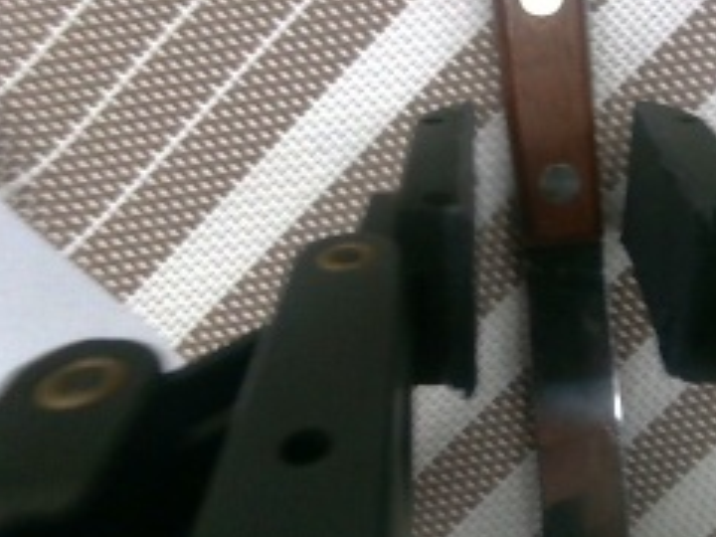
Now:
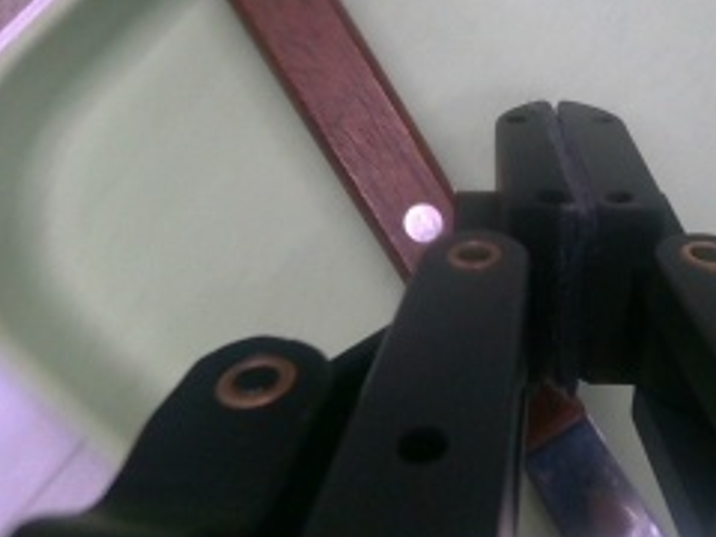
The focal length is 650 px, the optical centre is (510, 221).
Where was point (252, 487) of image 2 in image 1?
on the gripper
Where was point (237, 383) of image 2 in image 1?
on the gripper
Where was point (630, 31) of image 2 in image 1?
out of view
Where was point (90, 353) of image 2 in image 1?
out of view
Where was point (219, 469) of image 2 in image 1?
on the gripper
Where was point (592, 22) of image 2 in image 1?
out of view
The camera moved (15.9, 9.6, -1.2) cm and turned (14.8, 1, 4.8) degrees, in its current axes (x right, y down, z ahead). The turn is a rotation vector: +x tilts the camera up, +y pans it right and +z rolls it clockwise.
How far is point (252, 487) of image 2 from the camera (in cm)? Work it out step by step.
Match in image 1: it moves with the camera, so can't triangulate
Depth by eye ≈ 5.1 cm
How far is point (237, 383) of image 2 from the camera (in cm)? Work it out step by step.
Match in image 1: it moves with the camera, so can't triangulate
Depth by eye ≈ 6.3 cm
